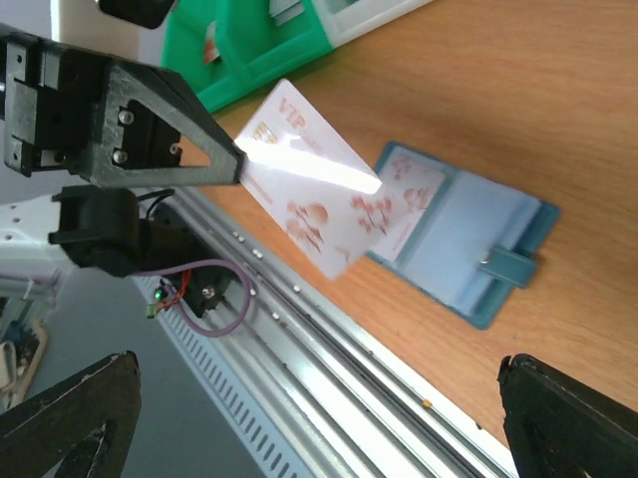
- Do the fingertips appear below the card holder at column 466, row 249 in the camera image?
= yes
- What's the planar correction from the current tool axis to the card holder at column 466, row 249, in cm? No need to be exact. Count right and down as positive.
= 11, 6
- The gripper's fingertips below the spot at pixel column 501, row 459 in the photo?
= no
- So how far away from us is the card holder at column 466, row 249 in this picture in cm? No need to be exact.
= 28
